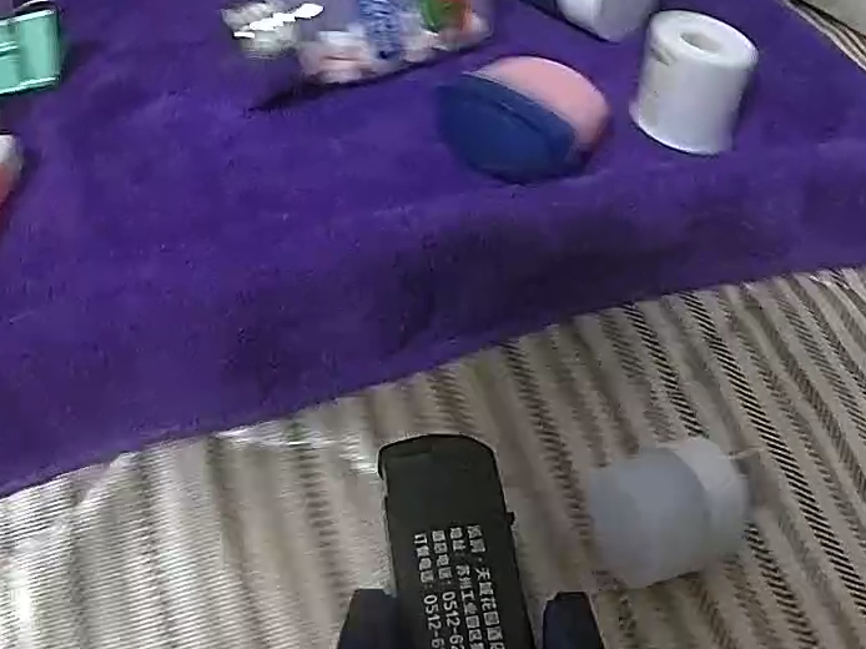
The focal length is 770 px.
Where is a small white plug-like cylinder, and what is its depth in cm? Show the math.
Location: (661, 506)
Edge pixels: (592, 531), (751, 491)
Apparent size = √((751 − 592)² + (531 − 491)²) = 164 px
Real size ≈ 2.8 cm
Depth = focal length × real size / apparent size = 770 × 2.8 / 164 = 13.1 cm
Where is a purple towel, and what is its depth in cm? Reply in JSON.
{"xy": [256, 252], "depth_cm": 12.4}
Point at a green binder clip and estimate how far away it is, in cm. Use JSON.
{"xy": [13, 51], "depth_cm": 19.6}
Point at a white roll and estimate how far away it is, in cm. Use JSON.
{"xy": [691, 78], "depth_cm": 18.4}
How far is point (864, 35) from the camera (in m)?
0.271
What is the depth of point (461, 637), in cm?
11.6
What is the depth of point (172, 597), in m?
0.129
